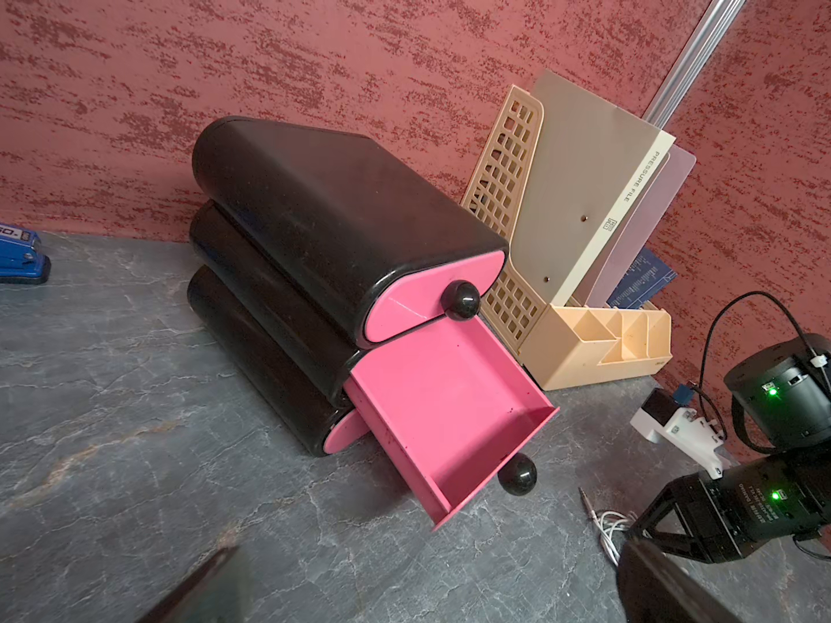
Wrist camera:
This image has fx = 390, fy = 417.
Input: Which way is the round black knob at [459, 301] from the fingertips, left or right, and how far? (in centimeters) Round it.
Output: Roughly 2 centimeters to the right for the round black knob at [459, 301].
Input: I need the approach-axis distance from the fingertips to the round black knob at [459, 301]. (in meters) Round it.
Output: The round black knob at [459, 301]: 0.21 meters.
